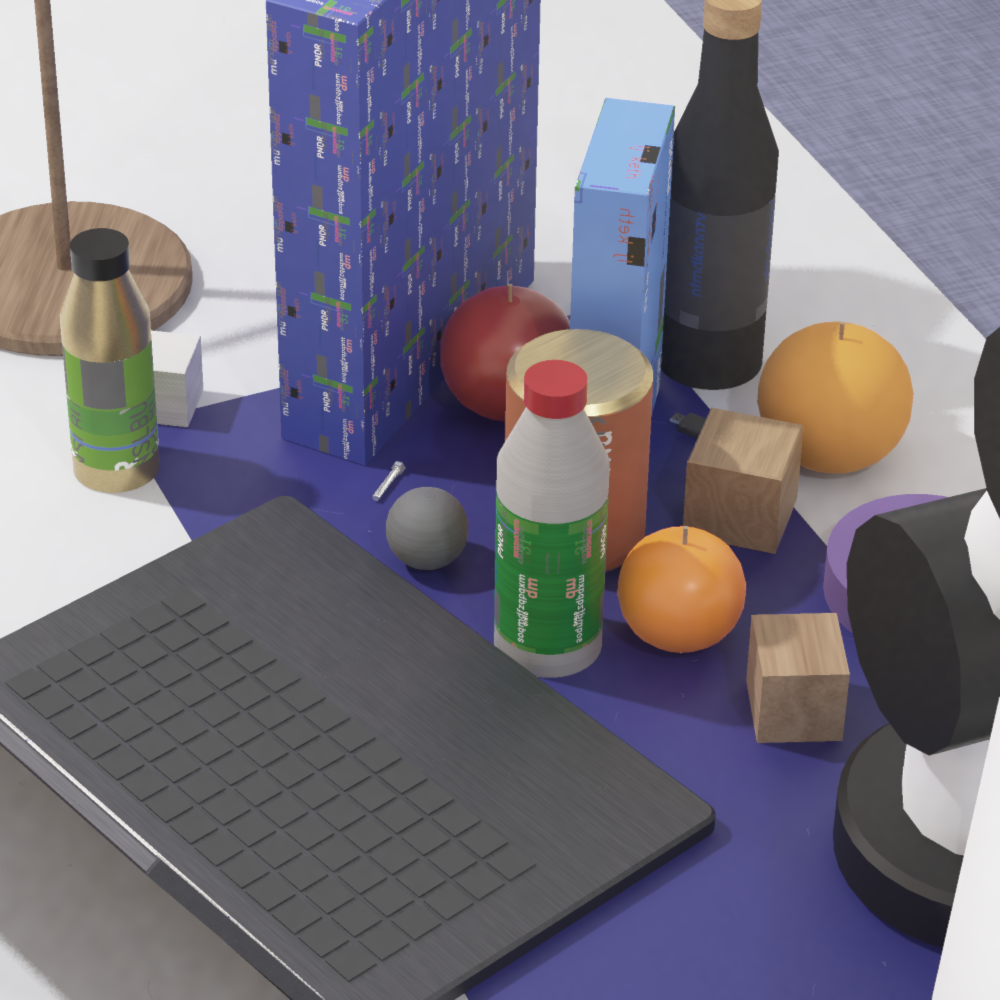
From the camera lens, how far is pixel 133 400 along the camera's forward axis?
1.64 m

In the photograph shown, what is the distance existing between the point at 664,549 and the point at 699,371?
223 millimetres

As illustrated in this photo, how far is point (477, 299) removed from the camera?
170.4cm

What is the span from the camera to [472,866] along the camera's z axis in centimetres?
143.6

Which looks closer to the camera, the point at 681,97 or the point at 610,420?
the point at 610,420

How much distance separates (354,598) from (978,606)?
1.278ft

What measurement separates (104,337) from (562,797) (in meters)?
0.35

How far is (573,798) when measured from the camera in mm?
1472

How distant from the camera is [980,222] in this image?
10.227 feet

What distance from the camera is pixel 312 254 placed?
1.62 metres

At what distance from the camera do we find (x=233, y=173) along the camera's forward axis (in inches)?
75.88

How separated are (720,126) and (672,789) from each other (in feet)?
1.25

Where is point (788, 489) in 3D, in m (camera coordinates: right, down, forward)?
(0.150, -0.005, 1.637)

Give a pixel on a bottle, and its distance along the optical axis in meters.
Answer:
(108, 367), 1.622 meters

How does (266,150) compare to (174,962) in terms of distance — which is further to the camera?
(266,150)

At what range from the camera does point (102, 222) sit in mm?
1856

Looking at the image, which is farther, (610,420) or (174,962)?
(610,420)

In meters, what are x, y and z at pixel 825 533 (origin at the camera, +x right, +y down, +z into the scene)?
(0.172, 0.018, 1.654)
